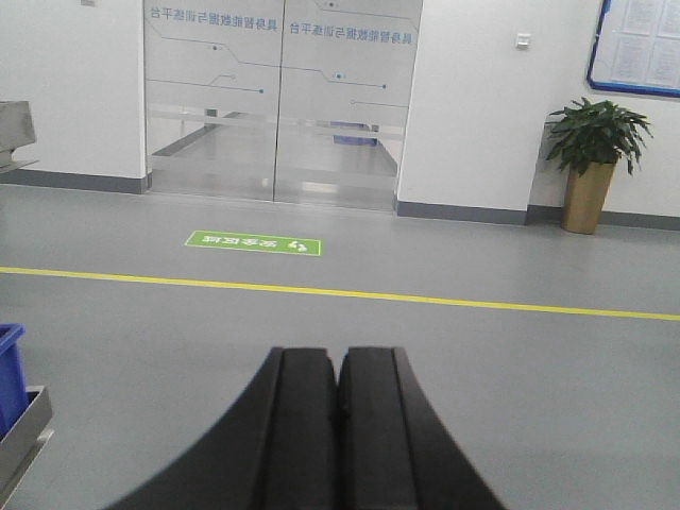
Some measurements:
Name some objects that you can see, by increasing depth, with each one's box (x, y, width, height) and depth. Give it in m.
1. potted green plant: [547, 98, 105, 136], 3.535 m
2. blue framed notice board: [588, 0, 92, 98], 3.736 m

